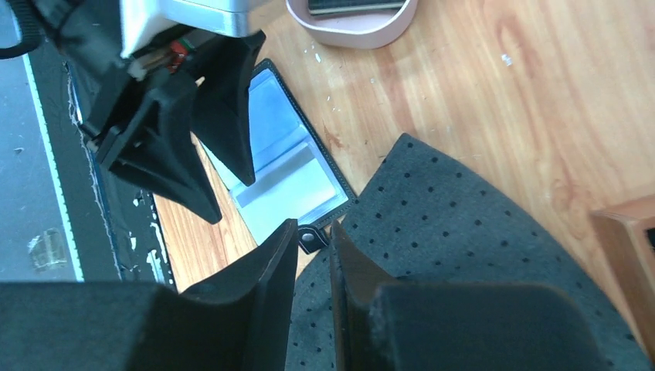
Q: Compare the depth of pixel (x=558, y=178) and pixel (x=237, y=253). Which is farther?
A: pixel (x=237, y=253)
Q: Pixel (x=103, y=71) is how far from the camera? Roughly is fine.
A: 168 mm
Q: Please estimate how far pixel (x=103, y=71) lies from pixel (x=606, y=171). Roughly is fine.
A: 327 mm
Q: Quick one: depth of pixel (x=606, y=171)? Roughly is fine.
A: 236 mm
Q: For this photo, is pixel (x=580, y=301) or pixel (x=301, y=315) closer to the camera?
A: pixel (x=580, y=301)
